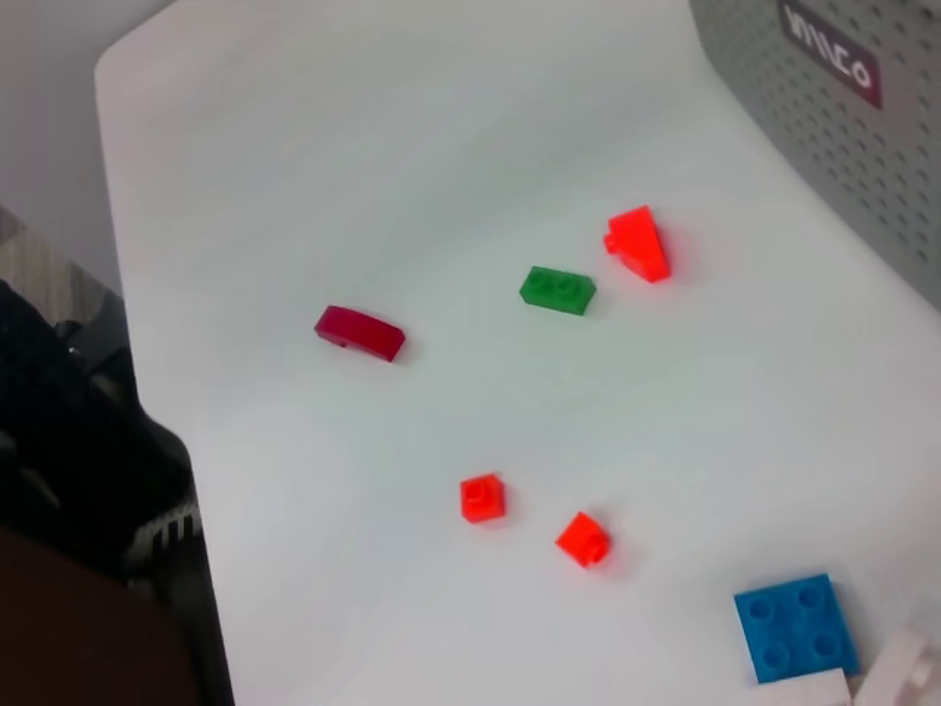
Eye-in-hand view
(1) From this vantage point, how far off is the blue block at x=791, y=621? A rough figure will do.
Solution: 11 inches
